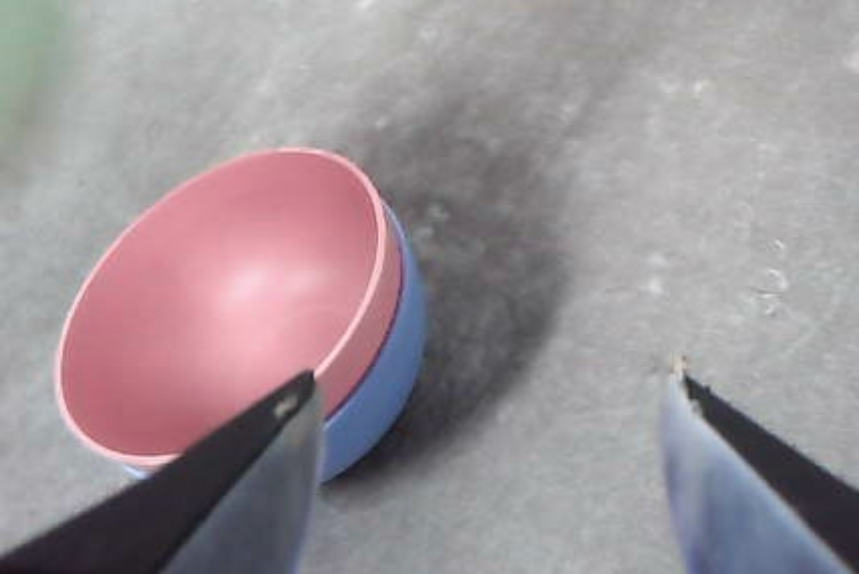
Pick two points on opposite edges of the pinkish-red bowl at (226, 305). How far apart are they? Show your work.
True span: about 14.9 cm
Edges: (70, 309), (424, 317)
Span in the image = sqrt((424 - 70)^2 + (317 - 309)^2) = 354 px
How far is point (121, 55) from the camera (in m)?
0.672
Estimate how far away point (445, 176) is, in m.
0.490
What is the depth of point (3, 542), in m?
0.450
